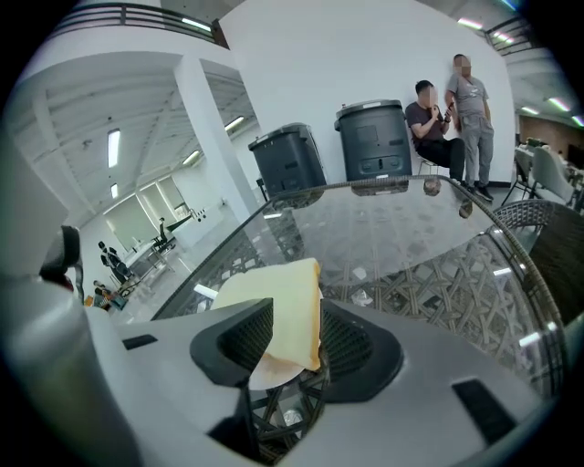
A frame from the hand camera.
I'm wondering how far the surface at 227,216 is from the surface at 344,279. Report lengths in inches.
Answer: 193.9
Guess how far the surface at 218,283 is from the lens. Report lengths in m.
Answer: 0.244
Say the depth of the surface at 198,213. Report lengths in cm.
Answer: 349.6
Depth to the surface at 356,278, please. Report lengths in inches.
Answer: 6.6
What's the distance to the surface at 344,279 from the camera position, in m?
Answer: 0.174
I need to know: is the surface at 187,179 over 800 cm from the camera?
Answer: no
